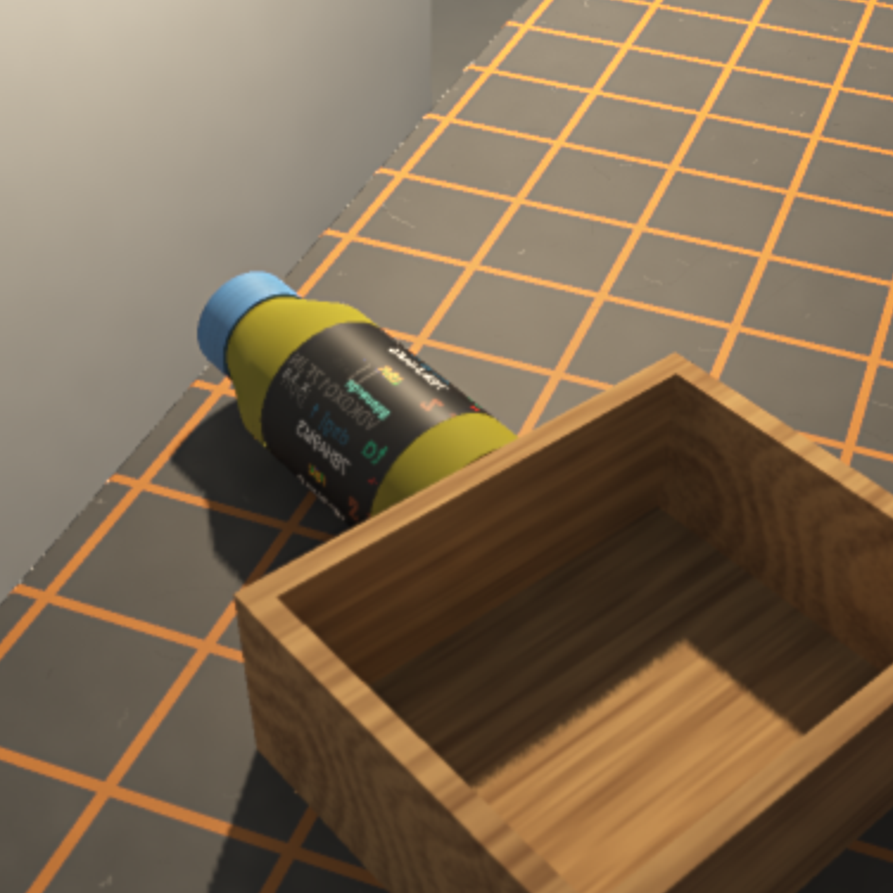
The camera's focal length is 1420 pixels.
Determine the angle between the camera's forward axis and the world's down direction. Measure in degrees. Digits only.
49
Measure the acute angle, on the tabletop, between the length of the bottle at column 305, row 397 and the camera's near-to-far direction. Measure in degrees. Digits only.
38
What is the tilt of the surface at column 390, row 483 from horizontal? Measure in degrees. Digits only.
52
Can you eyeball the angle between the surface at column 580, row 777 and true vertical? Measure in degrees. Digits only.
90
